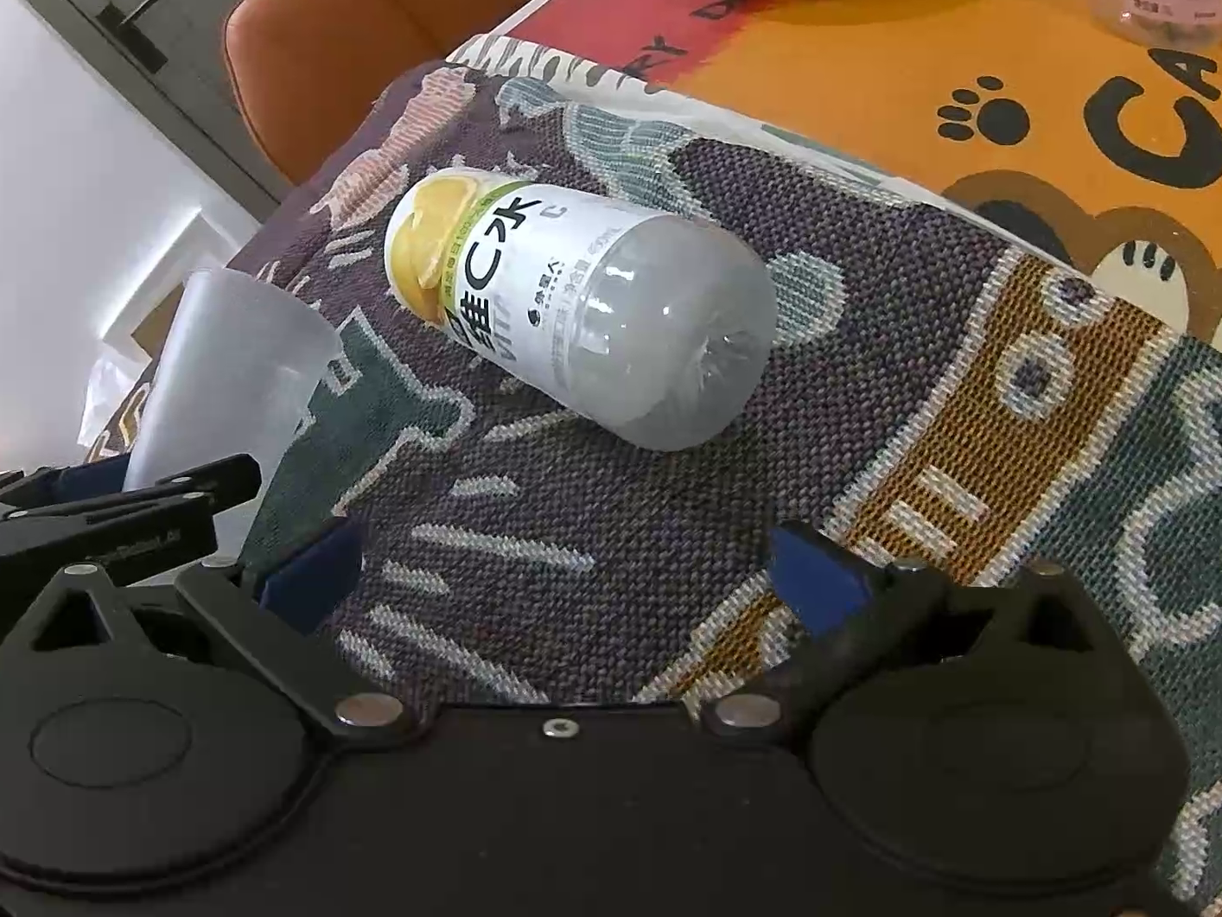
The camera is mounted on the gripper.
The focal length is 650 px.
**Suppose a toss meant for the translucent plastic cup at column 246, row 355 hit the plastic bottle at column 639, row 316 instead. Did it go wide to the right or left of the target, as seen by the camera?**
right

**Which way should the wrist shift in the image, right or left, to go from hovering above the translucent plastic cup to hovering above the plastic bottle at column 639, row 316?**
right

